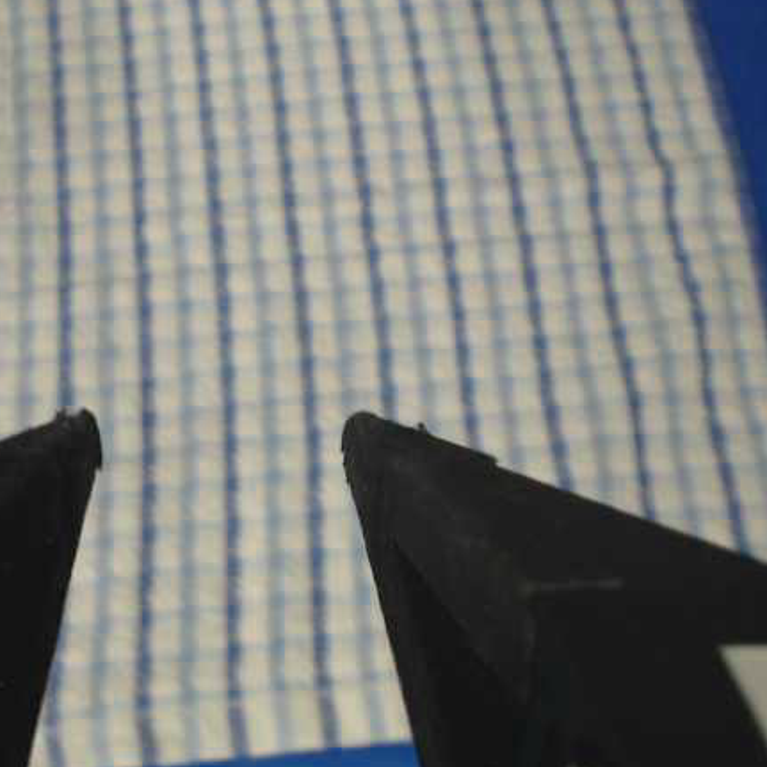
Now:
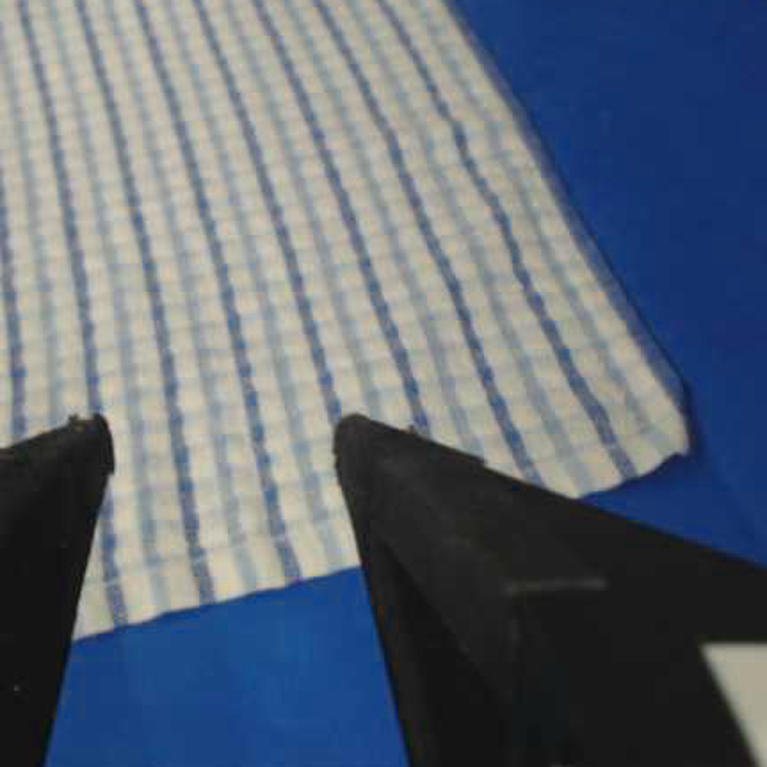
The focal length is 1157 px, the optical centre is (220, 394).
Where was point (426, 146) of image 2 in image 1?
[628, 193]
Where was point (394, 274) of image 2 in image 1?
[572, 368]
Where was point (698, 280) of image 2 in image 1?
out of view
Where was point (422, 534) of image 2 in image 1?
on the gripper
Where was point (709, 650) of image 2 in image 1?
on the gripper
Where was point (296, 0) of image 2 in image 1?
out of view
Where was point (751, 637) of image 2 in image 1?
on the gripper
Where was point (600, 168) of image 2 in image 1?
out of view
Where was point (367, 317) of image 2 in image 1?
[537, 421]
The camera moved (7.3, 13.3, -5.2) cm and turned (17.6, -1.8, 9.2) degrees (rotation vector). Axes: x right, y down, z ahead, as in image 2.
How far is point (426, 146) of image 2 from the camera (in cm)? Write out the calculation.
In image 1: (628, 193)
Lens distortion: small
Without the rotation = (628, 193) rotated by (-17.6, 1.8, -9.2) degrees = (654, 484)
Shift in y = 484 - 146 = 338 px
Pixels from centre = 484 - 394 = 90 px
Depth = (focal length * move down - pixels from centre * move ahead) / shift = (1157 * 13.3 - 90 * (-5.2)) / 338 = (15388.1 - (-468)) / 338 = 15856.1 / 338 = 46.9 cm
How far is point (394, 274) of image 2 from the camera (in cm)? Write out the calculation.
In image 1: (572, 368)
Lens distortion: small
Without the rotation = (572, 368) rotated by (-17.6, 1.8, -9.2) degrees = (645, 670)
Shift in y = 670 - 274 = 396 px
Pixels from centre = 670 - 394 = 276 px
Depth = (focal length * move down - pixels from centre * move ahead) / shift = (1157 * 13.3 - 276 * (-5.2)) / 396 = (15388.1 - (-1435.2)) / 396 = 16823.3 / 396 = 42.5 cm
